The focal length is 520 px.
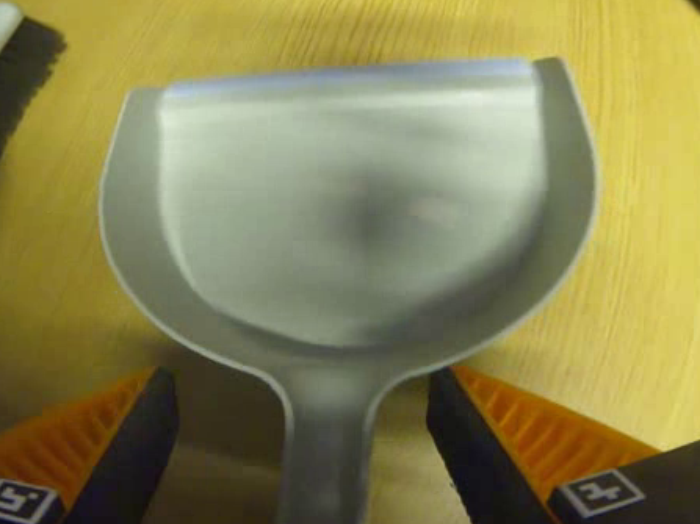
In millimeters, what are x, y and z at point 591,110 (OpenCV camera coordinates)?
(121, -78, 215)

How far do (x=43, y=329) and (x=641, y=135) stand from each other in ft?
1.017

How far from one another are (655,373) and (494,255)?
98mm

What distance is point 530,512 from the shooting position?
8.1 cm

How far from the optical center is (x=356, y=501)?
0.119 metres

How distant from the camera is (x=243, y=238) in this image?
0.205 meters

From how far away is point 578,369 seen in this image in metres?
0.189

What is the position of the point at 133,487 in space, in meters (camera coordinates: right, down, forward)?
(-0.046, 0.061, 0.096)

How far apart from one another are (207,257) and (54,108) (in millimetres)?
150

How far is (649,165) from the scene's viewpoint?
0.674ft

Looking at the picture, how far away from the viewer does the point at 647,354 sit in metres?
0.187

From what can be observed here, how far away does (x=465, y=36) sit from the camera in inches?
9.04

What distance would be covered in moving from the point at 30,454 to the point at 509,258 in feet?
0.578

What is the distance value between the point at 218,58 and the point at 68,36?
0.118 metres

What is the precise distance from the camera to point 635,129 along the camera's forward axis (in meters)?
0.210

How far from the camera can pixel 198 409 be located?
196mm

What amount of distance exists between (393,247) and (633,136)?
135 mm

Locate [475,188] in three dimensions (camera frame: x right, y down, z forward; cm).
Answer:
(5.2, -3.2, 19.8)
